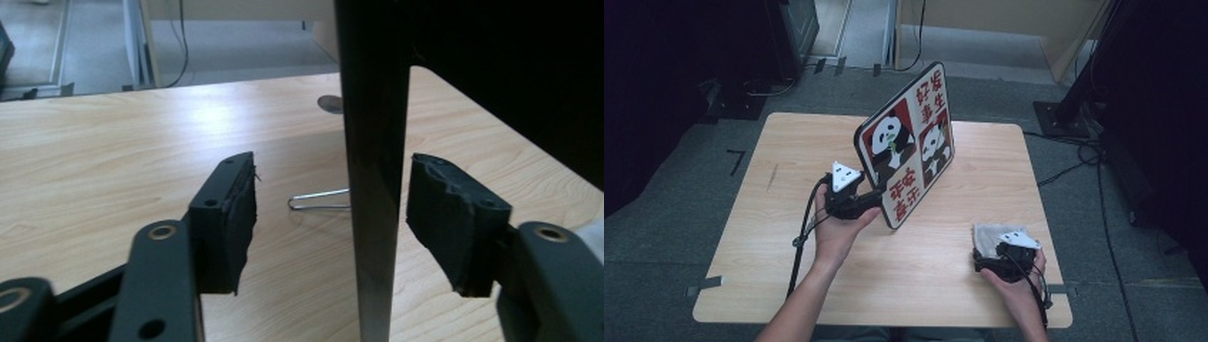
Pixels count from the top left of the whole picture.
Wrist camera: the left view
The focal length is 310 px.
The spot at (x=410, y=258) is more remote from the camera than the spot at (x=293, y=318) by 2 in.
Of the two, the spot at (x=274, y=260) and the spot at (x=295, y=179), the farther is the spot at (x=295, y=179).
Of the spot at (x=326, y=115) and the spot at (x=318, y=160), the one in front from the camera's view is the spot at (x=318, y=160).
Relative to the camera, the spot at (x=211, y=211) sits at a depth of 3 in.
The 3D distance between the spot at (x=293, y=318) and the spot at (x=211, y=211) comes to 7 in.
